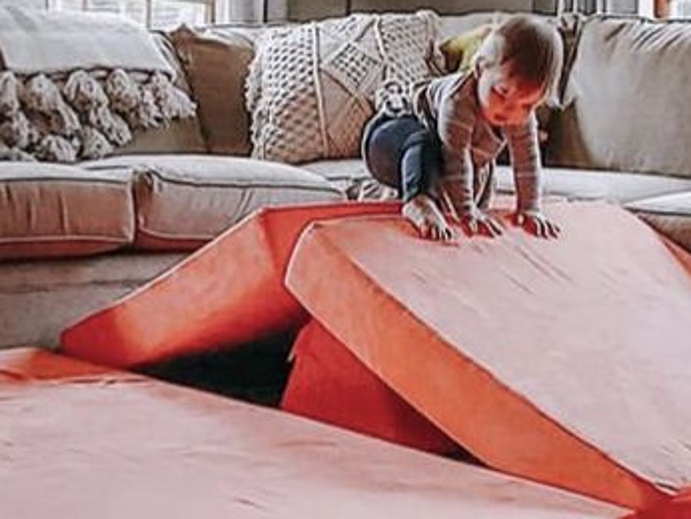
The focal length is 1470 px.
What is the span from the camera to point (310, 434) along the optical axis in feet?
7.55

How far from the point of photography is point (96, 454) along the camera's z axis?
218 cm

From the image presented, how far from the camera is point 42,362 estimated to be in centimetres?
288

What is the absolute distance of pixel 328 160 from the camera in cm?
401

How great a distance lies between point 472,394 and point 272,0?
11.7 ft

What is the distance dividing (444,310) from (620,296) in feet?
1.43

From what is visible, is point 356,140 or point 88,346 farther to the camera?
point 356,140

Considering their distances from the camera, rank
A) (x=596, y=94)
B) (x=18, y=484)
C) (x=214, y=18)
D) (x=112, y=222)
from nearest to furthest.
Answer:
(x=18, y=484) → (x=112, y=222) → (x=596, y=94) → (x=214, y=18)

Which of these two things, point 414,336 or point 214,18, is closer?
point 414,336

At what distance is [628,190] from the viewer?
3389 millimetres

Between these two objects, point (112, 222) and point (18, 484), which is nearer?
point (18, 484)

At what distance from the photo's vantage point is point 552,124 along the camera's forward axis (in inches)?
158

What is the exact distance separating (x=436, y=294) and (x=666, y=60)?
178 cm

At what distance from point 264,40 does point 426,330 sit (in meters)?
2.24

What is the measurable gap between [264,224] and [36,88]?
4.87ft

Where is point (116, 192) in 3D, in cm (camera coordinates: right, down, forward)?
(-49, -14, 317)

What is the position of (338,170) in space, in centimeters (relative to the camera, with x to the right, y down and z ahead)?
(-2, -23, 377)

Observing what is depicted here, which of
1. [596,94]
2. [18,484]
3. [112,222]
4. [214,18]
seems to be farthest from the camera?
[214,18]

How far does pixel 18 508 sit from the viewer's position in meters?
1.90

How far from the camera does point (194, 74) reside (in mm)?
4146

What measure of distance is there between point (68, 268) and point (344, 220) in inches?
38.8

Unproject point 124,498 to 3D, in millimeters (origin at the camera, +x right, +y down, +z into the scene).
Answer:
(-287, 310, 1946)

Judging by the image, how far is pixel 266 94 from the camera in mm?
4058
